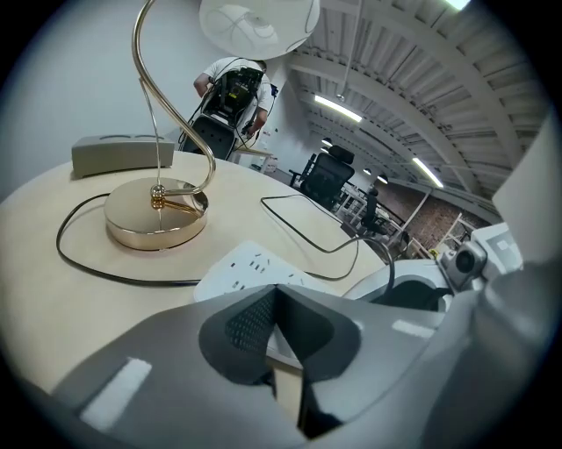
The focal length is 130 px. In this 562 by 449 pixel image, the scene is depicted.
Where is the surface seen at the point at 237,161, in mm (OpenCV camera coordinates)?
(-797, -1167, 2355)

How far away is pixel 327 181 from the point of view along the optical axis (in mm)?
1465

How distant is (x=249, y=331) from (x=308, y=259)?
0.167 metres

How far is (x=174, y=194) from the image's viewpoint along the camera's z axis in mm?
158

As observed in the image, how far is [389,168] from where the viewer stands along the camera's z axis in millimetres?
4137

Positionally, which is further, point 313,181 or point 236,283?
point 313,181

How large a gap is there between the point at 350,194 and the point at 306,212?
3.276 metres

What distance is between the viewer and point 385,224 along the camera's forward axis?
8.269 ft

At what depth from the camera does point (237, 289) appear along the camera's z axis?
0.098 m

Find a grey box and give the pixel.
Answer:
(118, 153)

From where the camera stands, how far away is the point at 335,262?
24.5 cm

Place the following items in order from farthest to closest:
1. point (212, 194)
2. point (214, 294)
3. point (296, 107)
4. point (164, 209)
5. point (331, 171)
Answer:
point (296, 107) > point (331, 171) > point (212, 194) > point (164, 209) > point (214, 294)

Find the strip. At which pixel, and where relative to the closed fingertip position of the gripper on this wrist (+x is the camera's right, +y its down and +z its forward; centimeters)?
(250, 267), offset (-3.5, -1.0, 1.1)

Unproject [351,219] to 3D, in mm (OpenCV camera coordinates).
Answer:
(2017, -79, 3434)

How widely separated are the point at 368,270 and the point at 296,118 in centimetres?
510.9

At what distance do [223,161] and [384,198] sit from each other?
5.637m

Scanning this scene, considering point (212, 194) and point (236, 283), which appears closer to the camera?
point (236, 283)

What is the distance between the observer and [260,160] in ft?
10.255

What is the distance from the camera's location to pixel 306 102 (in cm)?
325.3
